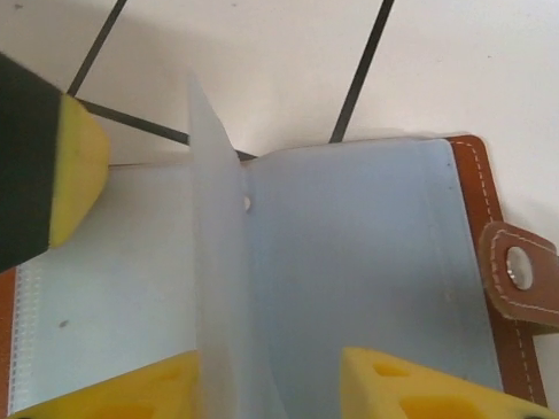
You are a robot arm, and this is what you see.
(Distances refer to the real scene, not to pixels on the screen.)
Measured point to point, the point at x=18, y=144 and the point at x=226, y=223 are 6.2 centimetres apart.
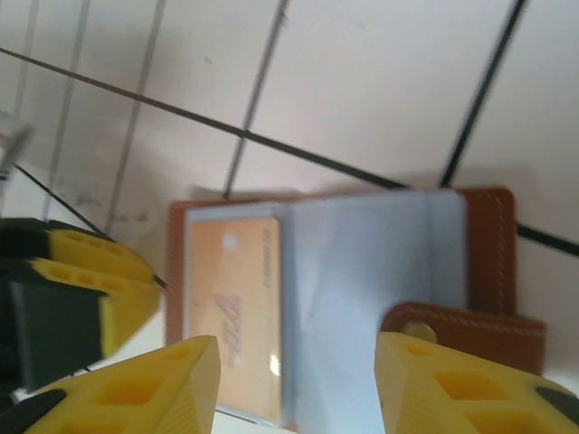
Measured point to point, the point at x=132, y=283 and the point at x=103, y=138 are 12.6 centimetres apart.
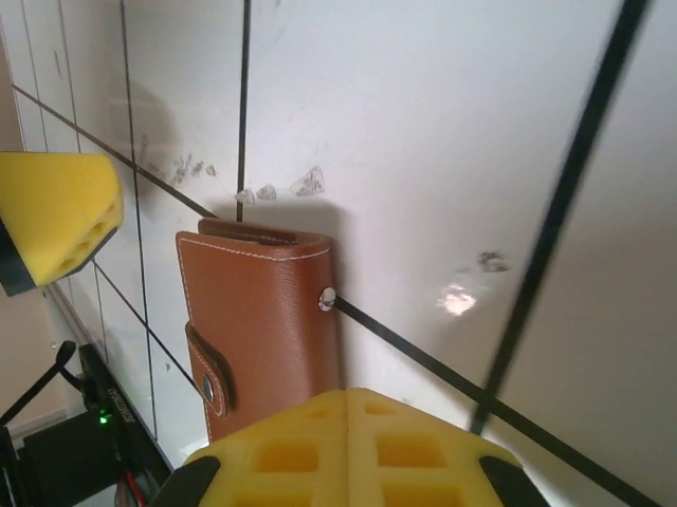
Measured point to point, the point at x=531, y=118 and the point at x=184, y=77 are 13.1 centimetres apart.
